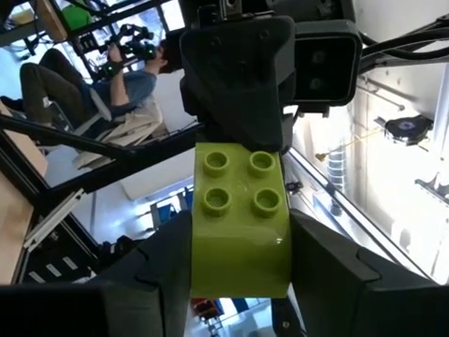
Q1. Would you say the small green brick is wider than 0.02 m? Return a boolean.
A1. True

Q2. Estimate the physical length of the small green brick from the picture. [meters]
A2. Probably 0.053 m.

